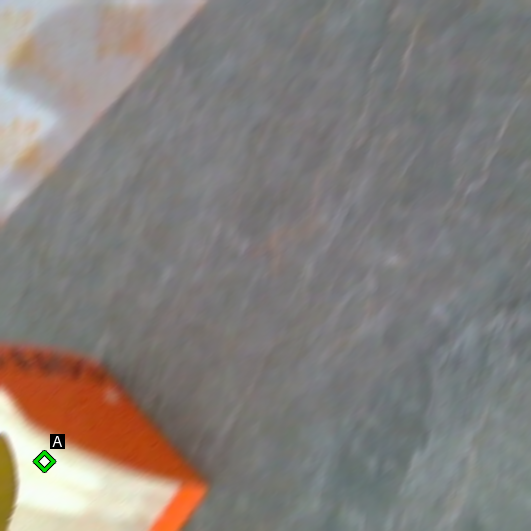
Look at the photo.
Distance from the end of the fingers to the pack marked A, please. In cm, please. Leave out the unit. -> 19.3
